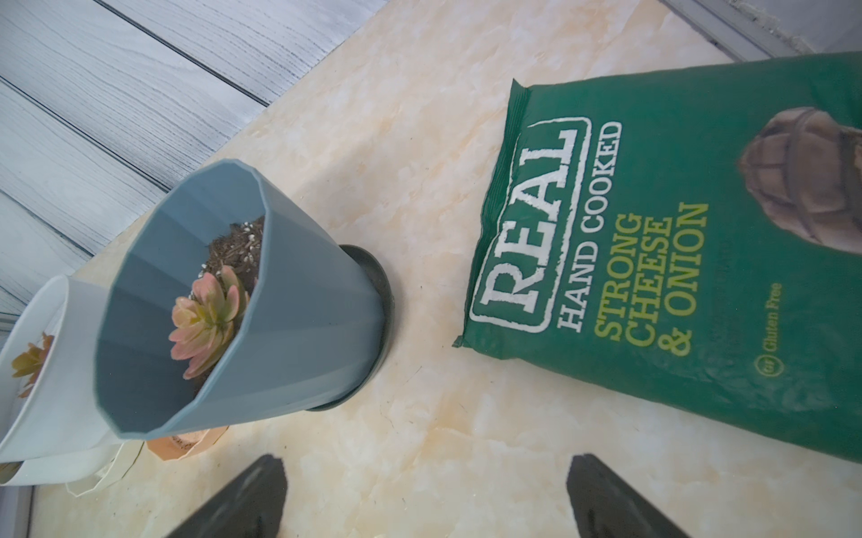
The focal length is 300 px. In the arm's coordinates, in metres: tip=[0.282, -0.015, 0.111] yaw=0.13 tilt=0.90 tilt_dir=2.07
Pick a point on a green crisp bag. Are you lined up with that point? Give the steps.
Green crisp bag: pixel (666, 275)
Going straight down, the gripper lands at: (500, 435)
Offset right in the image ≈ 0.092 m
Offset up in the image ≈ 0.070 m
Image right, in the arm's axes = (cos(yaw), sin(yaw)) = (cos(0.13), sin(0.13)) = (0.992, 0.130)
Image up, in the arm's axes = (-sin(yaw), cos(yaw)) = (-0.130, 0.992)
Move = offset right × image right + offset up × image up = 0.092 × (0.992, 0.130) + 0.070 × (-0.130, 0.992) = (0.082, 0.081) m
Target = tip + move = (0.282, -0.015) + (0.082, 0.081) = (0.364, 0.066) m
Length of the move = √(0.082² + 0.081²) = 0.115 m
Lined up (within 0.02 m)? 0.115 ≥ 0.02, so no
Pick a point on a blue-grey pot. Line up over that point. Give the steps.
Blue-grey pot: pixel (301, 355)
Going straight down, the gripper lands at: (500, 435)
Offset right in the image ≈ -0.078 m
Offset up in the image ≈ 0.036 m
Image right, in the arm's axes = (cos(yaw), sin(yaw)) = (cos(0.13), sin(0.13)) = (0.992, 0.130)
Image up, in the arm's axes = (-sin(yaw), cos(yaw)) = (-0.130, 0.992)
Move = offset right × image right + offset up × image up = -0.078 × (0.992, 0.130) + 0.036 × (-0.130, 0.992) = (-0.082, 0.026) m
Target = tip + move = (0.282, -0.015) + (-0.082, 0.026) = (0.200, 0.011) m
Length of the move = √((-0.082)² + 0.026²) = 0.086 m
Lined up before moving (within 0.02 m)? 0.086 ≥ 0.02, so no
